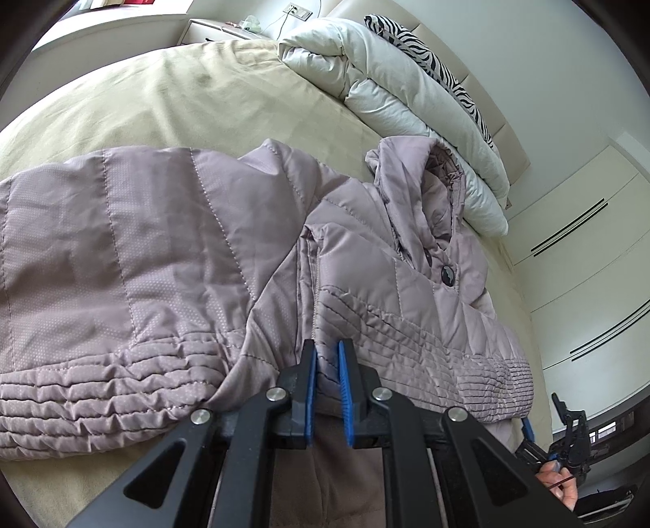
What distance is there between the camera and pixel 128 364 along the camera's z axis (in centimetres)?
6.6

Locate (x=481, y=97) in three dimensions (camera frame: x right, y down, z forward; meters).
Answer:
(0.987, -1.150, 1.010)

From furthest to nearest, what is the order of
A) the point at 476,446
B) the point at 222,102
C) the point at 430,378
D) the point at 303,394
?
the point at 222,102
the point at 430,378
the point at 303,394
the point at 476,446

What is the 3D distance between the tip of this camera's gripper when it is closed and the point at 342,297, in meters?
0.026

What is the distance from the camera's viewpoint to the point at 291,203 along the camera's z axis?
0.163 m

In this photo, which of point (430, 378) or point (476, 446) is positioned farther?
point (430, 378)

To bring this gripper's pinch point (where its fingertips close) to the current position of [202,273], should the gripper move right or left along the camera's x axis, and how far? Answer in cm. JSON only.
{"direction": "left", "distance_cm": 5.8}

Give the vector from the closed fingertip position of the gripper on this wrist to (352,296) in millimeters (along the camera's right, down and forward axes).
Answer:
(15, -25, 7)

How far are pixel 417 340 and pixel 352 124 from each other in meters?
0.472

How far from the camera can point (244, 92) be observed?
0.261 meters

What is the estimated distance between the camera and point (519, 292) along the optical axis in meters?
0.887

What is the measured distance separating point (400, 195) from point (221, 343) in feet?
0.765

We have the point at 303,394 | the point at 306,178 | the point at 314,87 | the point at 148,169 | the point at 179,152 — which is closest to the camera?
the point at 303,394

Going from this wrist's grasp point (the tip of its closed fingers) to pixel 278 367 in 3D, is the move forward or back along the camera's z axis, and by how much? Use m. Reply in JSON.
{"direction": "back", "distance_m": 0.023}

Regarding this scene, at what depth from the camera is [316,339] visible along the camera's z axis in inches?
4.57

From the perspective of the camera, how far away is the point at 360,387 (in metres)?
0.081

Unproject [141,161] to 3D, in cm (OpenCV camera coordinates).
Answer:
(-10.9, -7.0, 10.4)

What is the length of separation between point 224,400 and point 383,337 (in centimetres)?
9.9

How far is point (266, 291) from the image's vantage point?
0.125 meters

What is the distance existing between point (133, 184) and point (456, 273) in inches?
13.75

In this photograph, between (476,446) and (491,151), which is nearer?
(476,446)

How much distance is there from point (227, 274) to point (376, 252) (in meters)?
0.100

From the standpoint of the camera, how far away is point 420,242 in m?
0.250

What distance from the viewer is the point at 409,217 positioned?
0.248 meters

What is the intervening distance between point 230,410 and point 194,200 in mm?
108

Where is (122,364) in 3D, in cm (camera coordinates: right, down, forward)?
(-7.6, 3.2, 6.5)

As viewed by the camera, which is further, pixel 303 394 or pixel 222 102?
pixel 222 102
